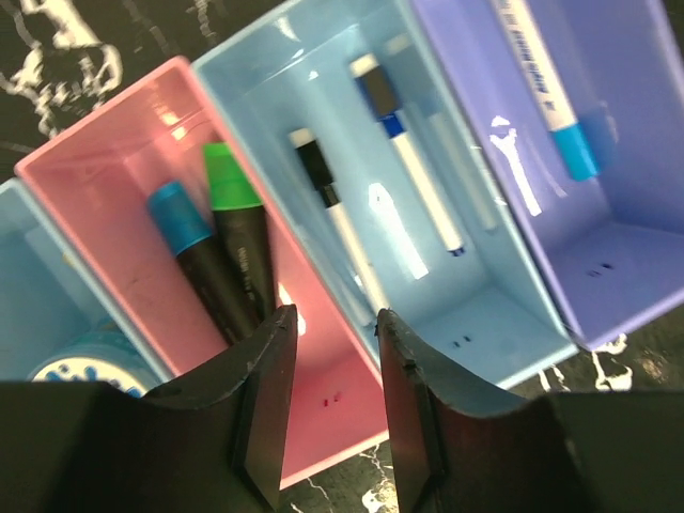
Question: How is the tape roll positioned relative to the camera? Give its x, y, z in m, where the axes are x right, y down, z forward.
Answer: (-0.101, 0.041, 0.165)

